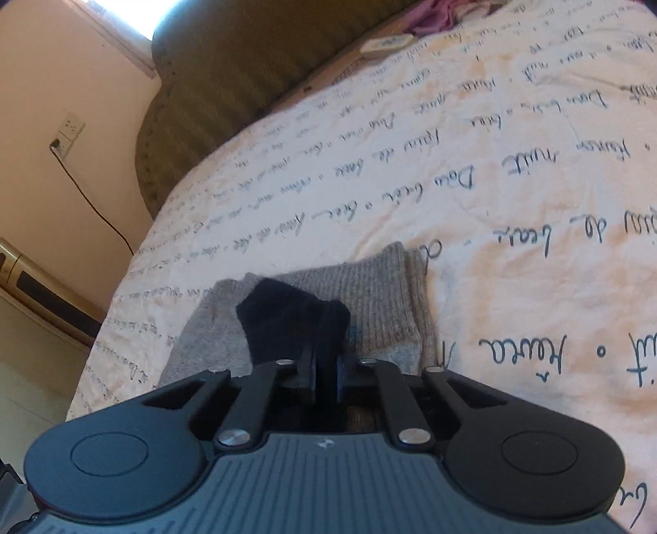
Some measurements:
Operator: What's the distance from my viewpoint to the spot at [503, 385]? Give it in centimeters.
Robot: I'd estimate 11.1 cm.
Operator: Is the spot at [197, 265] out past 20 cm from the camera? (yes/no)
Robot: yes
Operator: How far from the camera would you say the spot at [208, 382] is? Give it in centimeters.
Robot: It's roughly 7.7 cm from the lens.
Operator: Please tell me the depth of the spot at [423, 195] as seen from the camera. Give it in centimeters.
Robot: Somewhere near 20.8 cm.
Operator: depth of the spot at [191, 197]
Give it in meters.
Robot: It's about 0.633 m away.
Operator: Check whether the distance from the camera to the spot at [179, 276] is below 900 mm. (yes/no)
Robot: yes
